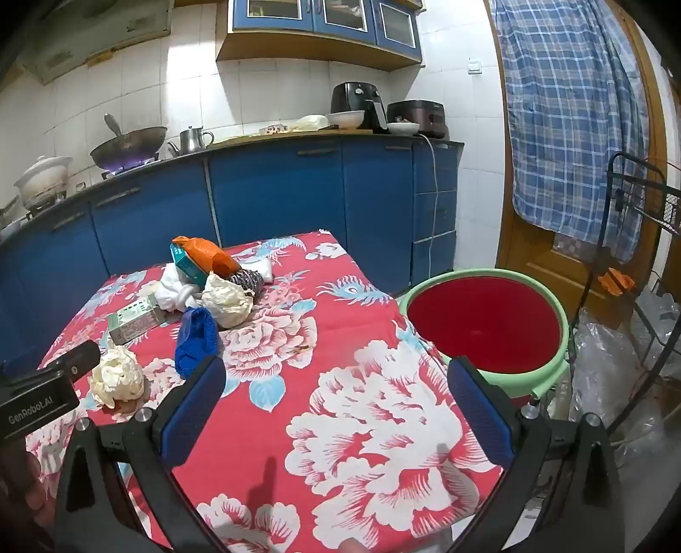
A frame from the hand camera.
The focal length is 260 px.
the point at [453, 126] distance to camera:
119.2 centimeters
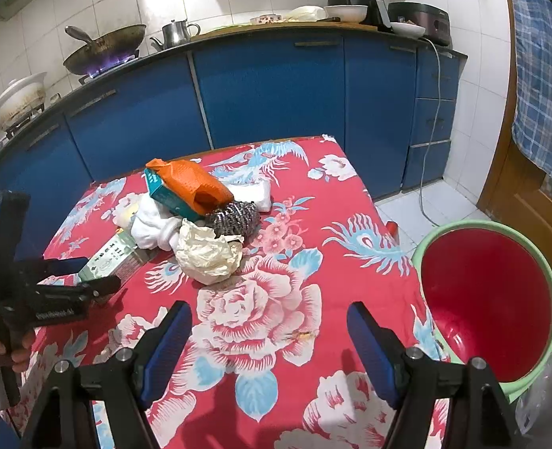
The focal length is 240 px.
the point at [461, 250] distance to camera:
29.4 centimeters
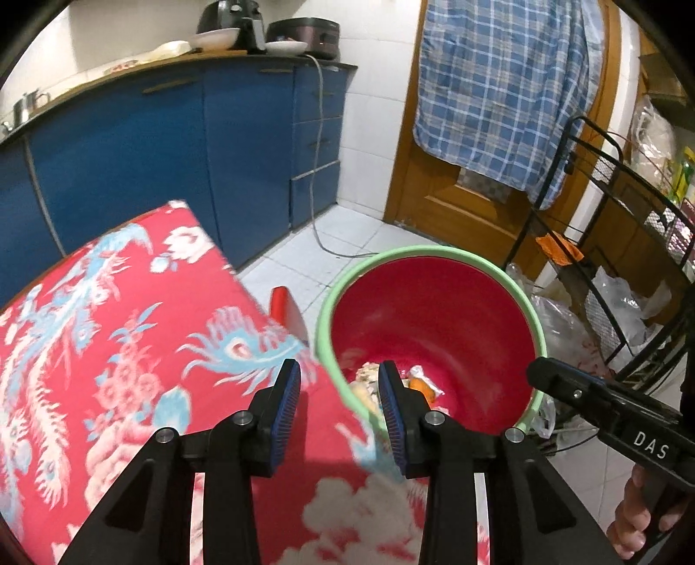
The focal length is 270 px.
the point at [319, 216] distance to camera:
133.4 centimeters
